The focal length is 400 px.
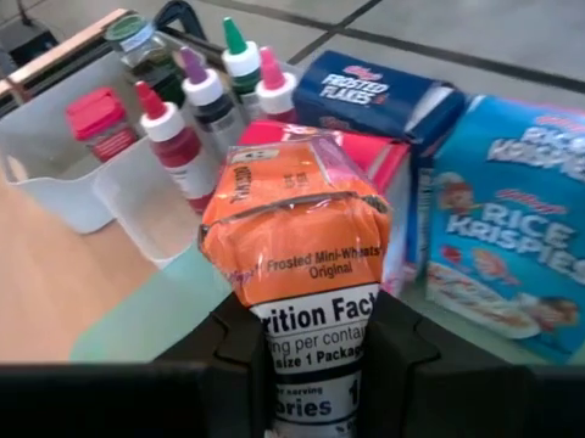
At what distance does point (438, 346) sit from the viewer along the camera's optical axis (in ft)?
0.214

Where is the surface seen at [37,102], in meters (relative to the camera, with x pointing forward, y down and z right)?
(0.380, -0.117, -0.258)

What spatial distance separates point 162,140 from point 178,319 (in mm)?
126

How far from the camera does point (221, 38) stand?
2.439 meters

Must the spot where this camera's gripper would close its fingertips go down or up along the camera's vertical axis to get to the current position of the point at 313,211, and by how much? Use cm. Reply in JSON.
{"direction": "up", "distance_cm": 1.9}

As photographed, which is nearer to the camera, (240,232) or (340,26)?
(240,232)

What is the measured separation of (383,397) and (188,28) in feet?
2.070

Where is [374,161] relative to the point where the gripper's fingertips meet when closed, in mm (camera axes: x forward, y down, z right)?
(46, -40, 28)

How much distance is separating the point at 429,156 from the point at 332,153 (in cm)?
8.2

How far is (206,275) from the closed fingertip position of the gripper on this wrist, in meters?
0.136

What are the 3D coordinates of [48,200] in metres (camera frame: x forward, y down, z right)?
(0.309, -0.015, -0.200)

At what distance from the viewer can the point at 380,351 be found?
0.239 ft

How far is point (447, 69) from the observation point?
171.6 centimetres

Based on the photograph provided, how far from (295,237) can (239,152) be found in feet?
0.110

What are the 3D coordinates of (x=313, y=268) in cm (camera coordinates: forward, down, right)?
(7.6, 0.9, 0.4)

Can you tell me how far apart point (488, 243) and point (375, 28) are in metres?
2.165

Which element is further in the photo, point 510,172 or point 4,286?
point 4,286

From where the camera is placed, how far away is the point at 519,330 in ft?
0.672

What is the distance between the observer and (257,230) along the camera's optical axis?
7.7 centimetres

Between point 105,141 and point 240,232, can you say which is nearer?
point 240,232

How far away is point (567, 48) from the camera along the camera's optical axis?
1615mm

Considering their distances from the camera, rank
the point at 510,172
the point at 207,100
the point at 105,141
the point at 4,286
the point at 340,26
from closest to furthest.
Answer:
the point at 510,172 → the point at 207,100 → the point at 105,141 → the point at 4,286 → the point at 340,26

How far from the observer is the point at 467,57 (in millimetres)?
1733

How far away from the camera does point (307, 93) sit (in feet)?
0.639

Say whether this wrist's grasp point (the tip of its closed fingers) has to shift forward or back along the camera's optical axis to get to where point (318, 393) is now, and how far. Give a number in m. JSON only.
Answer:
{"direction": "back", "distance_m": 0.030}

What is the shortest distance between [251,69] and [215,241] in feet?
0.825

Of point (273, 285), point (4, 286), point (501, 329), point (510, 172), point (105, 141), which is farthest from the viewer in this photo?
point (4, 286)
